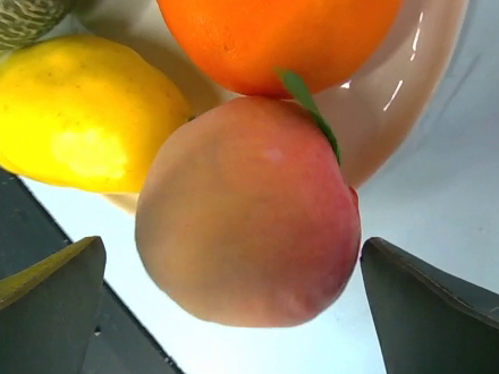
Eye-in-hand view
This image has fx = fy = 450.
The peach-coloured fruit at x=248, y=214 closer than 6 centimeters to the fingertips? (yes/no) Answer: yes
